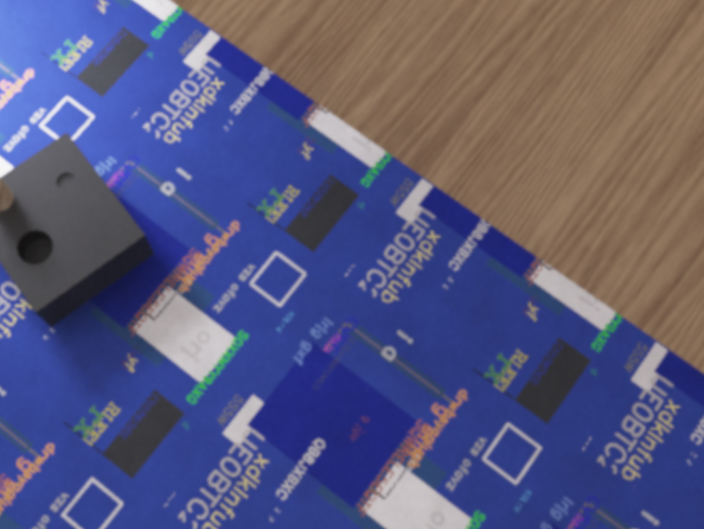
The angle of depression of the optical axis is 73 deg.
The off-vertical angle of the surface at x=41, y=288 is 90 deg.
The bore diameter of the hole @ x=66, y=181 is 0.02 meters.
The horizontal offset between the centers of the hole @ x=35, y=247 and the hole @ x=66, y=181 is 0.07 meters.
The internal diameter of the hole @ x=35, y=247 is 0.03 meters.
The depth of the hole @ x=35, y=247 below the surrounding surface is 0.03 meters.
